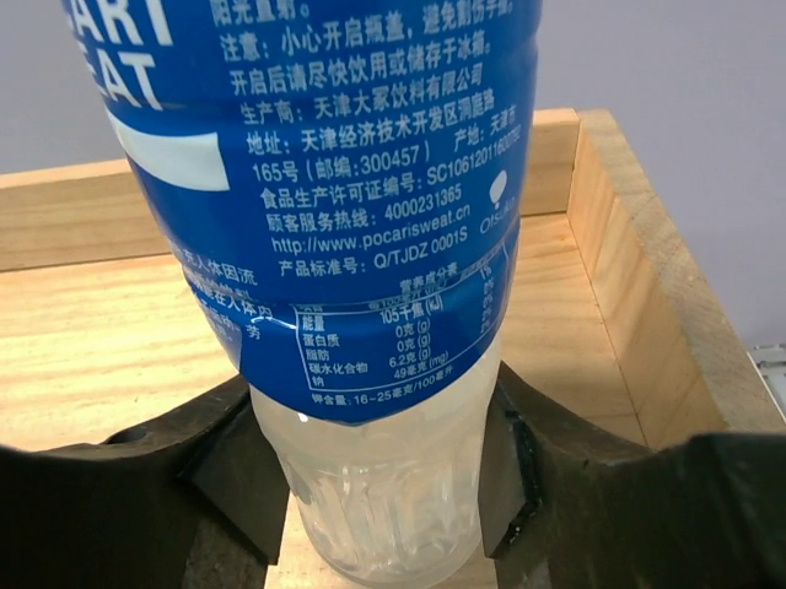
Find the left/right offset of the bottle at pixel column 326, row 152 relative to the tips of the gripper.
0.1 in left
